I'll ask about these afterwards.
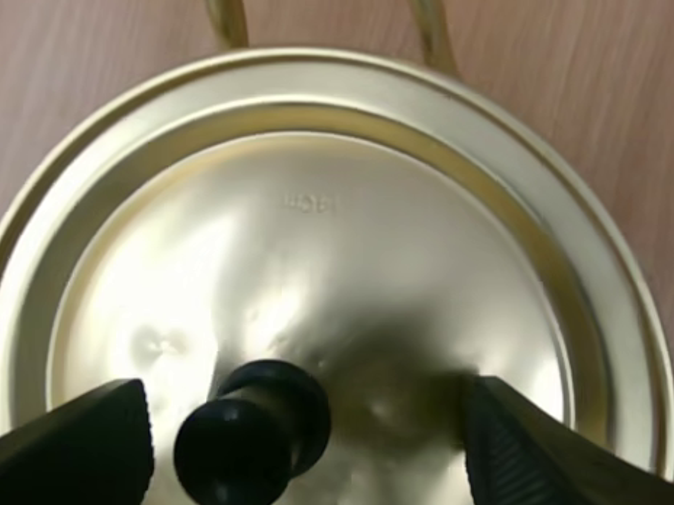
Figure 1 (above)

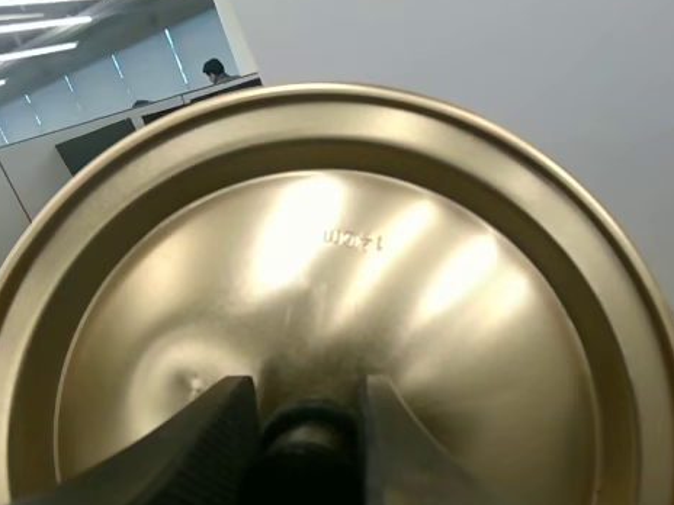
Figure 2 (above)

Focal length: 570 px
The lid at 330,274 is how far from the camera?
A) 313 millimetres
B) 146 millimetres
B
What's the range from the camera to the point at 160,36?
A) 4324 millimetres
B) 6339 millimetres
A
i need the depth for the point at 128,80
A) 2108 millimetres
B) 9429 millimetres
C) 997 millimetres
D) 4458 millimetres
D
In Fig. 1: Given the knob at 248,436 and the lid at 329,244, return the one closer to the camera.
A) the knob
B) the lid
A
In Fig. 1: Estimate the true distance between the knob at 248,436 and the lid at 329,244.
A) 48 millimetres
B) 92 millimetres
A
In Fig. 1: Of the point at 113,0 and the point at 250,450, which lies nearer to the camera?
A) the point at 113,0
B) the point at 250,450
B
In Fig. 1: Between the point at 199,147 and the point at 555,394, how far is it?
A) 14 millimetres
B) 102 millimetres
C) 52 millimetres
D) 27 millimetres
B
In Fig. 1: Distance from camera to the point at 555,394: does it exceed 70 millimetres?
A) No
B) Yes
B
